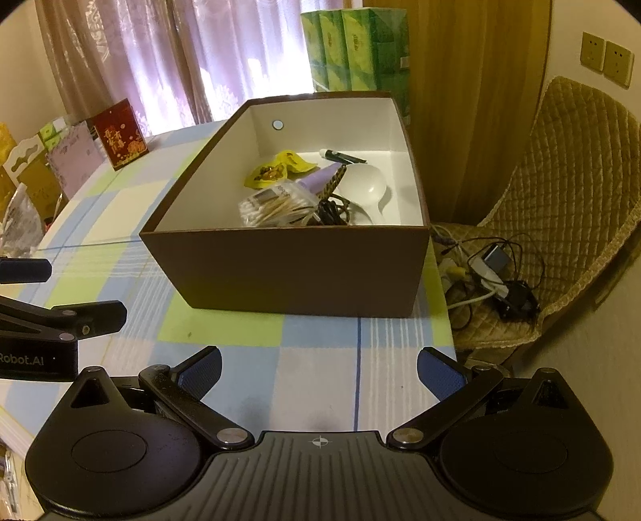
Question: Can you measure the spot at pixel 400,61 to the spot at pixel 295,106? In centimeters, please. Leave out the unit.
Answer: 21.7

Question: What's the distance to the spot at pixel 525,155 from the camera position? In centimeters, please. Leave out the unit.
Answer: 60.3

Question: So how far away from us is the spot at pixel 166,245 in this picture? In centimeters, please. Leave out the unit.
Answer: 23.9

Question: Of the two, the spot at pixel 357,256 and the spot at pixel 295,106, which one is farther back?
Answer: spot at pixel 295,106

